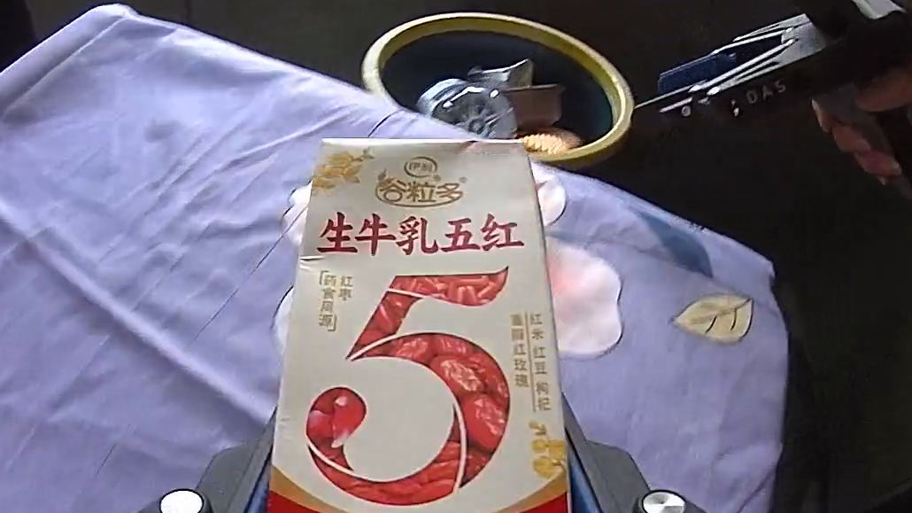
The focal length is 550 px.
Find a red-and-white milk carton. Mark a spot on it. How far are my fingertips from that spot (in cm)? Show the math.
Where the fingertips would meet: at (419, 410), depth ≈ 13.1 cm
Red-and-white milk carton: at (417, 505), depth ≈ 8.2 cm
Ahead = object depth - fingertip depth = 8.2 - 13.1 = -4.9 cm
Right of the fingertips ≈ 0.0 cm
Down from the fingertips ≈ 0.3 cm
Straight-line distance = √(ahead² + right² + down²) = √((-4.9)² + 0.0² + 0.3²) = 4.9 cm
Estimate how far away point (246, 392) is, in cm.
21.0
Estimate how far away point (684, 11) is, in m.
0.68
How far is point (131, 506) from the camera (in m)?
0.17
